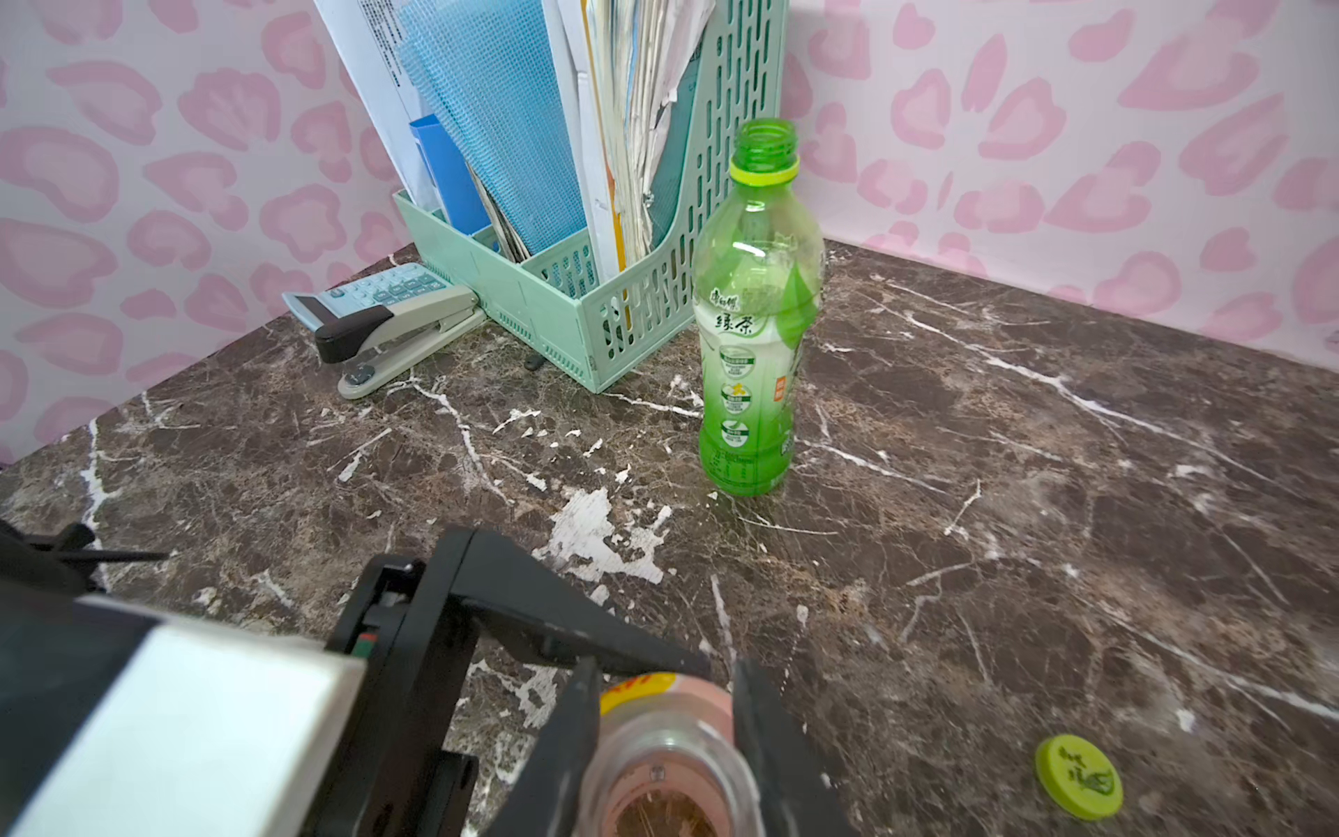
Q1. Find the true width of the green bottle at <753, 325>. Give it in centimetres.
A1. Best guess: 6.4 centimetres.

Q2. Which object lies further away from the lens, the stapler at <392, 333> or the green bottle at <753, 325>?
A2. The stapler, it's more distant.

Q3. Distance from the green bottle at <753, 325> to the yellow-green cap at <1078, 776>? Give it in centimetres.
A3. 25.1 centimetres or so.

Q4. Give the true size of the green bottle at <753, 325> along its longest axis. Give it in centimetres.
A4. Roughly 21.2 centimetres.

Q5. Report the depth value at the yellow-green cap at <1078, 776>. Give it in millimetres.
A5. Close to 219 millimetres.

